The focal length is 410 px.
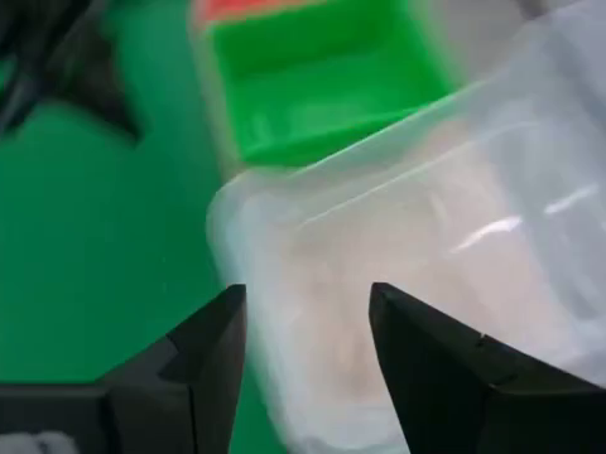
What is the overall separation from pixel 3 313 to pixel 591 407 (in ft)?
1.64

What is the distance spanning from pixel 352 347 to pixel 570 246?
0.602ft

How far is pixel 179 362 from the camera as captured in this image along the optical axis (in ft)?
0.20

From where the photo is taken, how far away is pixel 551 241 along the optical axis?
1.060 feet

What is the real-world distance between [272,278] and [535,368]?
24.4 centimetres

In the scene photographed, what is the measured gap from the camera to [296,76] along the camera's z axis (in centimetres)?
35.7

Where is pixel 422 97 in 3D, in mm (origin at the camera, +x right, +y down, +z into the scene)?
(86, -95, 307)

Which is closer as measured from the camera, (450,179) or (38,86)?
(38,86)

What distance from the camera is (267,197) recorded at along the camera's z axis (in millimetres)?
327

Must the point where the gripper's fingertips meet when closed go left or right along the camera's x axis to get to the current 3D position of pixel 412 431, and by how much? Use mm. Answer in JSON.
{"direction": "right", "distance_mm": 21}

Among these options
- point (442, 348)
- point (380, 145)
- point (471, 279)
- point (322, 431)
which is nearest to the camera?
point (442, 348)

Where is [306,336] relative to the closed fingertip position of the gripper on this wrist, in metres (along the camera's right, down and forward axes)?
(0.001, 0.057, 0.176)

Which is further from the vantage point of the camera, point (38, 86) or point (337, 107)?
point (337, 107)

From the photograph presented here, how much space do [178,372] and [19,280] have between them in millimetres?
456

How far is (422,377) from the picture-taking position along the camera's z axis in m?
0.08

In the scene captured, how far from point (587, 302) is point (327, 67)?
26.8 cm

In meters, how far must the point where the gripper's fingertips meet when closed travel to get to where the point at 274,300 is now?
0.19

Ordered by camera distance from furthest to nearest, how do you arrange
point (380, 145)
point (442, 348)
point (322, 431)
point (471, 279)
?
point (380, 145) → point (471, 279) → point (322, 431) → point (442, 348)

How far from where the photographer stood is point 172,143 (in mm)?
477

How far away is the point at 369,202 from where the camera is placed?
0.33m

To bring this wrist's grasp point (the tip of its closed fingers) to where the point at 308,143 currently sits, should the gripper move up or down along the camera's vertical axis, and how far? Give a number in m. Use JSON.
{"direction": "up", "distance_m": 0.078}

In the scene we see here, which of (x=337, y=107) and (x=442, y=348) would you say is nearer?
(x=442, y=348)

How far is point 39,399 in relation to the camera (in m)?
0.03

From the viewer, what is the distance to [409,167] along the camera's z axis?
1.115 ft

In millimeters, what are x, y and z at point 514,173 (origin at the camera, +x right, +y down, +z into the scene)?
(170, -43, 345)

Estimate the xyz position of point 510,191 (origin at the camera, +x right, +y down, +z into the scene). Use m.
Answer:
(0.163, -0.028, 0.338)

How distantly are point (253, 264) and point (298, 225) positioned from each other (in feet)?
0.15
